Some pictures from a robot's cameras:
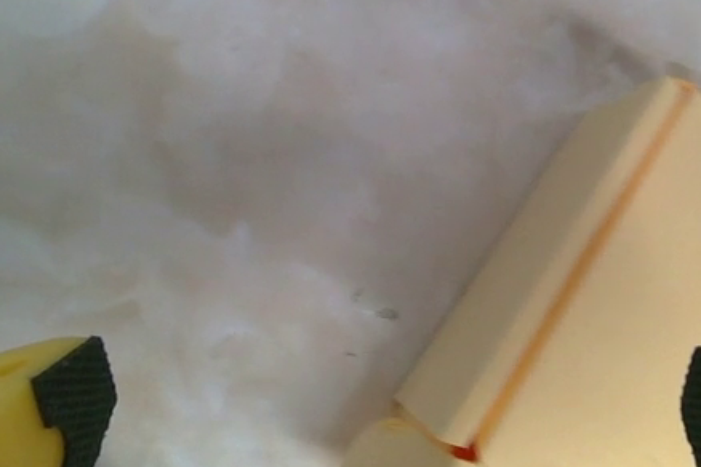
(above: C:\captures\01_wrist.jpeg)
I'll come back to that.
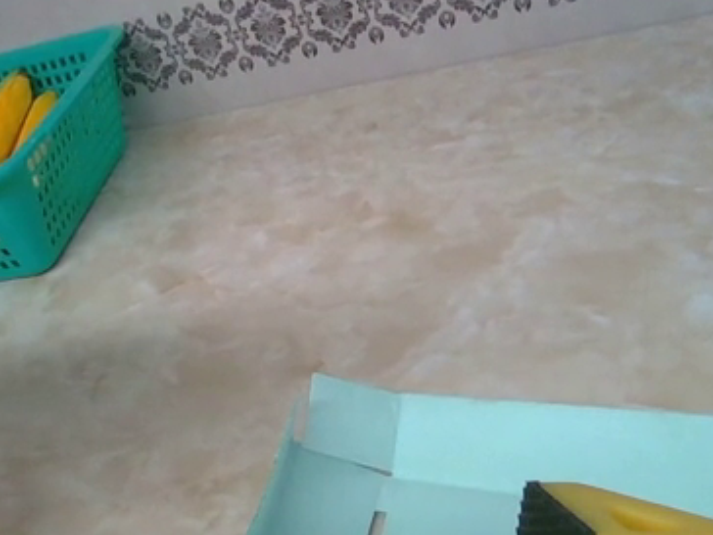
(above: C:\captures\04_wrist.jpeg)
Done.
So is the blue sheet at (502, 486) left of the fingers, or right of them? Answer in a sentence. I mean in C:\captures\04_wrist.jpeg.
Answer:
To bring the tool in line with the blue sheet at (502, 486), nudge it right.
